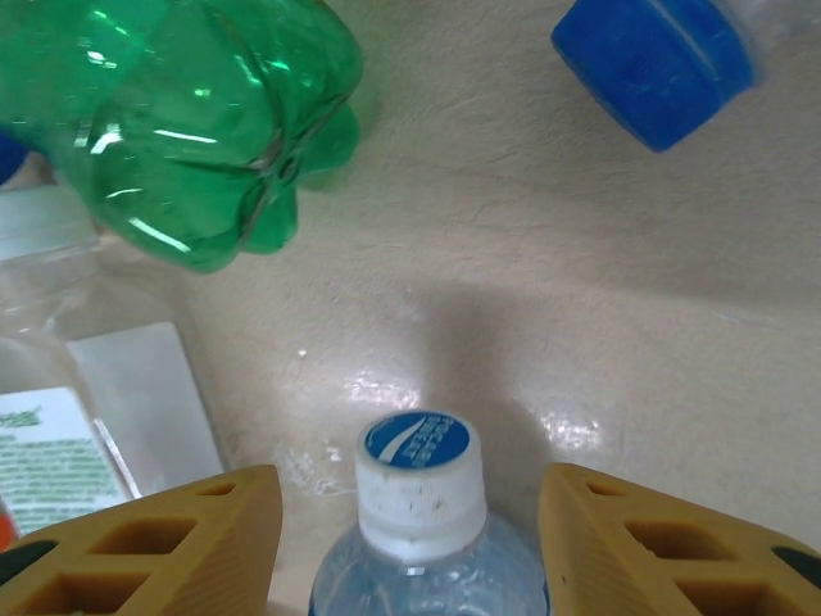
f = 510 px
Q1. After a left-right flip of the image, is the blue cap at [662, 63] to the right or left of the yellow-capped green bottle at [184, 112]?
A1. left

Q2. Scanning this photo from bottom to top, which of the blue cap at [662, 63] or the blue-capped bottle at [426, 552] do you reach last?
A2. the blue cap

Q3. Of the blue-capped bottle at [426, 552] or the blue cap at [662, 63], which one would someone be wrong to call the one on the right in this photo?
A3. the blue-capped bottle

Q4. When handing tools across in bottom-to-top image order, which of the blue-capped bottle at [426, 552] or the blue cap at [662, 63] passes over first?
A4. the blue-capped bottle

Q5. Along the camera's left-right direction, which way would the yellow-capped green bottle at [184, 112] have to move to get farther from the blue-capped bottle at [426, 552]: left or right?
A5. left

